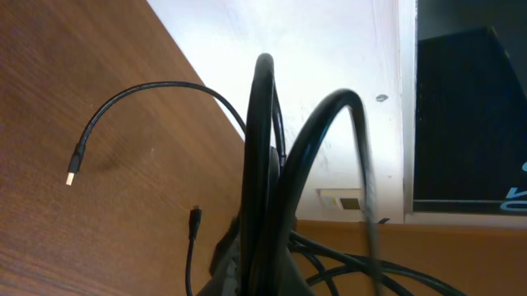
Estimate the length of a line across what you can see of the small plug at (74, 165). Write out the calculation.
Real span ≈ 5.0 cm
Endpoints: (69, 185), (80, 145)
Apparent span = √((80 − 69)² + (185 − 145)²) = 41 px
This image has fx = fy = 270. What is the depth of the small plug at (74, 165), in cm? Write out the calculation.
Depth = focal length × real span / apparent span = 270 × 5.0 / 41 = 32.9 cm
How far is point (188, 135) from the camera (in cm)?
50.1
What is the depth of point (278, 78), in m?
0.504
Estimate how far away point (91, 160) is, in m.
0.337
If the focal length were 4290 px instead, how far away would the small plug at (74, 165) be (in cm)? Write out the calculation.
Depth = focal length × real span / apparent span = 4290 × 5.0 / 41 = 523.2 cm
